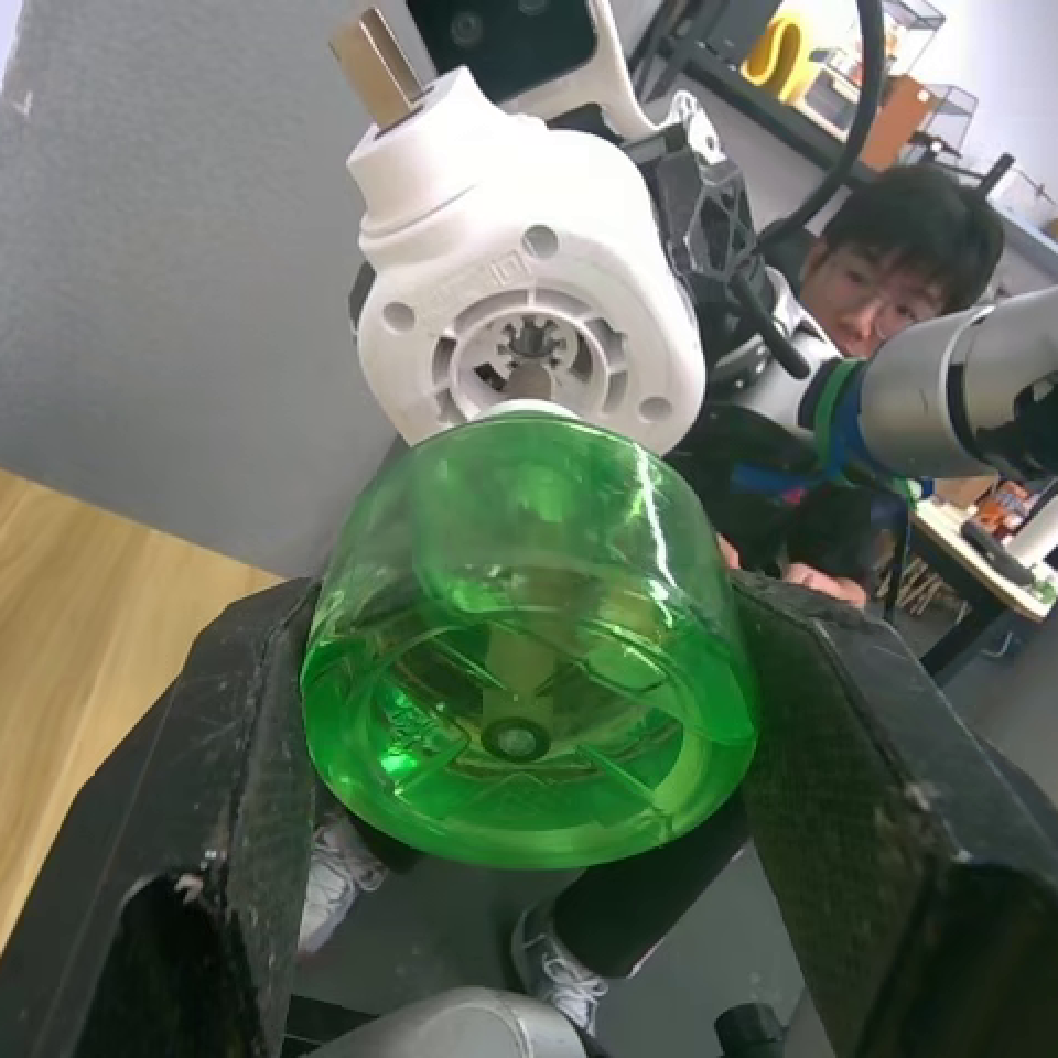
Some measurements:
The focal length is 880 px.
Operator: Quick one: is the green bottle under 0.06 metres wide? (yes/no)
Robot: yes
Operator: What's the camera depth reading for the green bottle? Round it. Answer in a sentence.
Robot: The green bottle sits 0.08 metres from the camera.
